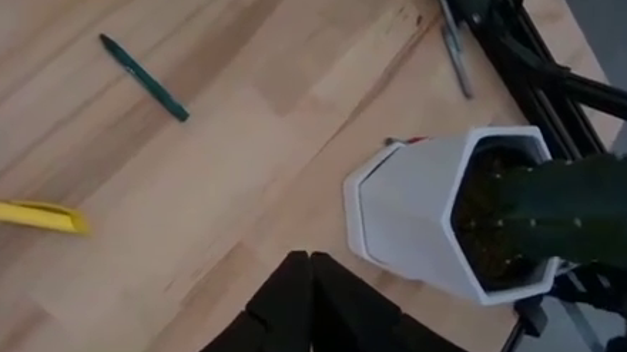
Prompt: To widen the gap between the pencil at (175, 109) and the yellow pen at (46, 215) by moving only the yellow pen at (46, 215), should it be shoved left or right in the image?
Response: left

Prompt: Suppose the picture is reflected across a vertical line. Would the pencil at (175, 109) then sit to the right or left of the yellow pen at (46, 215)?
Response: left

